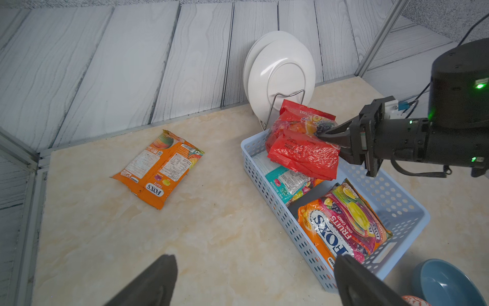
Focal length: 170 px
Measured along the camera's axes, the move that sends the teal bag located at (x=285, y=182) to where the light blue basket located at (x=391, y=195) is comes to 24 cm to the right, 3 cm down and 1 cm forward.
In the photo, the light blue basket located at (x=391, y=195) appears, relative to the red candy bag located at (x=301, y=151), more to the right.
